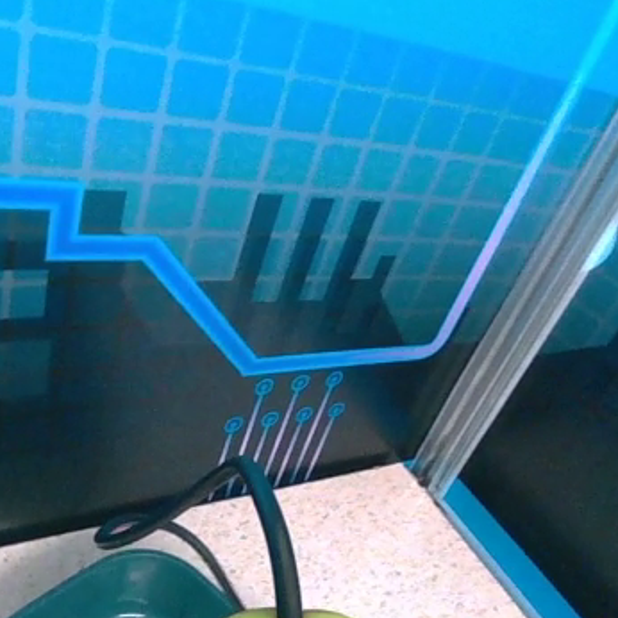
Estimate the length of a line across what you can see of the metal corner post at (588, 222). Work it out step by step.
Real span ≈ 4.9 cm
Endpoints: (561, 205), (610, 236)
Span in the image = sqrt((610 - 561)^2 + (236 - 205)^2) = 58 px
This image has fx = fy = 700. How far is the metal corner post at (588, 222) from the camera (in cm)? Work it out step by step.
Depth = focal length * real span / span in the image = 700 * 4.9 / 58 = 59.1 cm
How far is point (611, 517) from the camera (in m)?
0.636
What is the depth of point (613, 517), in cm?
63.4
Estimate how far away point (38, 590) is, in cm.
51.4
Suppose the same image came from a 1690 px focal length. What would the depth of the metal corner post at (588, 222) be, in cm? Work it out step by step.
Depth = focal length * real span / span in the image = 1690 * 4.9 / 58 = 142.8 cm
